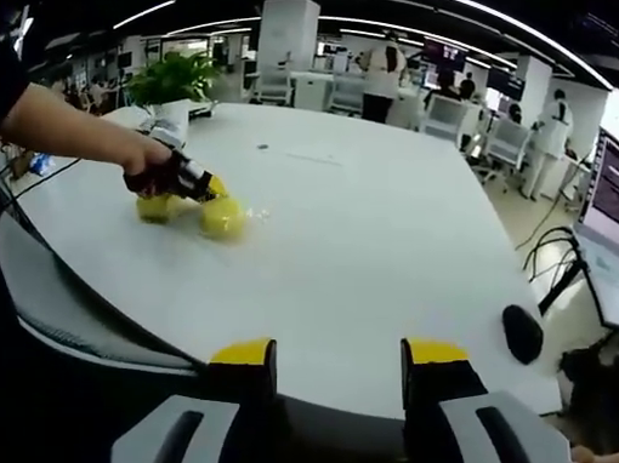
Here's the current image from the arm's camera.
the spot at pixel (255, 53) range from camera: 451 centimeters.
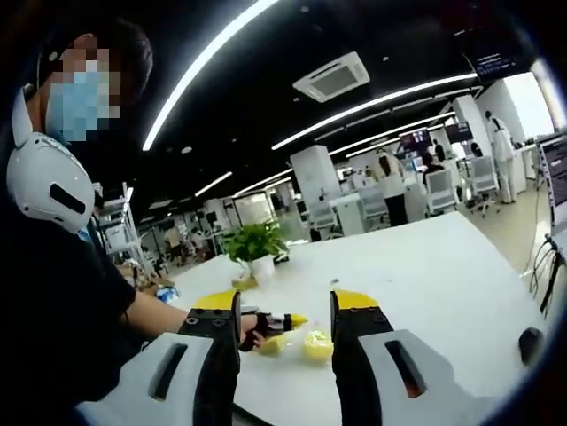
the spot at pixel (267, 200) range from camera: 520 centimeters.
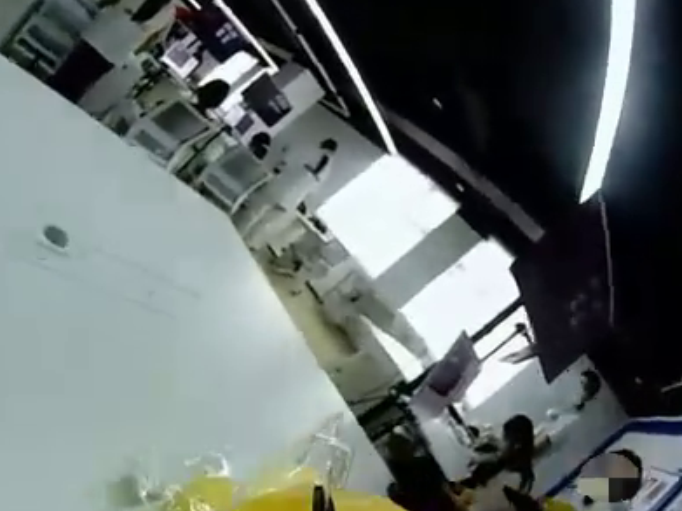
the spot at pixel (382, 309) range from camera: 502 centimeters.
